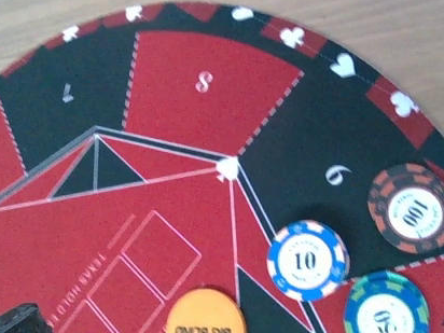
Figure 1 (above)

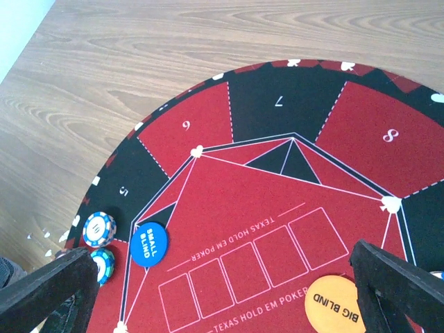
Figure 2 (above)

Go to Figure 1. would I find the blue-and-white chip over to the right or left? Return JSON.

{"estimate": "right"}

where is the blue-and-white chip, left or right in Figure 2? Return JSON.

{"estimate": "left"}

